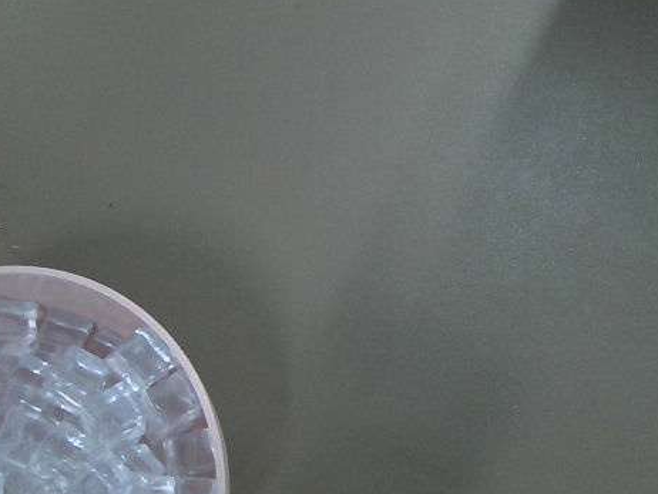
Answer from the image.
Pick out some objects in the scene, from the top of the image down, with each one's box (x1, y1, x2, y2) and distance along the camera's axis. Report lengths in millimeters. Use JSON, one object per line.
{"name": "clear ice cube", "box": [36, 308, 94, 362], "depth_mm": 326}
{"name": "clear ice cube", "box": [105, 327, 174, 390], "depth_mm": 300}
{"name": "clear ice cube", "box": [85, 327, 124, 359], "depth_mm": 329}
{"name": "clear ice cube", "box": [147, 370, 204, 434], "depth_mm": 308}
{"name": "clear ice cube", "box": [97, 380, 145, 444], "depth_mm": 311}
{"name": "clear ice cube", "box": [164, 427, 215, 478], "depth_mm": 312}

